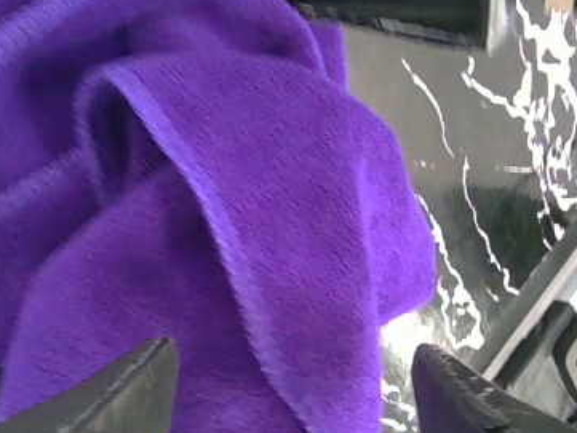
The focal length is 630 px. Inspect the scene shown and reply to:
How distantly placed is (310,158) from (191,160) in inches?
1.26

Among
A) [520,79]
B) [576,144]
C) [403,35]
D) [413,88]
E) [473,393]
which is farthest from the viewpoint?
[576,144]

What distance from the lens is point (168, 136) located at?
14.6 cm

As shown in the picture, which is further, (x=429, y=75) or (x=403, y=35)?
(x=429, y=75)

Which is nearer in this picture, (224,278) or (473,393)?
(473,393)

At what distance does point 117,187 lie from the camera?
0.177m

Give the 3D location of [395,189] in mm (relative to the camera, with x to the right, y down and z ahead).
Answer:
(32, -8, 186)

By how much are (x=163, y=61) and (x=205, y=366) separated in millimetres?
76

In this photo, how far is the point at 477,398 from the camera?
102mm

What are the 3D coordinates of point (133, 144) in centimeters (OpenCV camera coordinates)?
(-4.2, -1.9, 17.2)

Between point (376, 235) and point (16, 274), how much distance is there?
0.340ft

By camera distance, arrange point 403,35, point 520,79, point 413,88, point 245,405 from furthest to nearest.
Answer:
point 520,79, point 413,88, point 403,35, point 245,405

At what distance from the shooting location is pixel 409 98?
0.925ft

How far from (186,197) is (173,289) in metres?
0.024

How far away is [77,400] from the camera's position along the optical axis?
0.100 m

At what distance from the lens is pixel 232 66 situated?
16.4 centimetres

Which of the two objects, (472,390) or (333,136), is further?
(333,136)

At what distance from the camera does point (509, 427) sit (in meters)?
0.089

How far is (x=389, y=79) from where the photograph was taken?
0.274m

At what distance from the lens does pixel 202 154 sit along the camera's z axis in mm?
148

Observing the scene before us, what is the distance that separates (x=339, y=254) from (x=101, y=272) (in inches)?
2.37

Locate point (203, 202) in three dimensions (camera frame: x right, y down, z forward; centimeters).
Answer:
(-1.9, -0.3, 14.4)

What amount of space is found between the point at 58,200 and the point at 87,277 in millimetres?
35
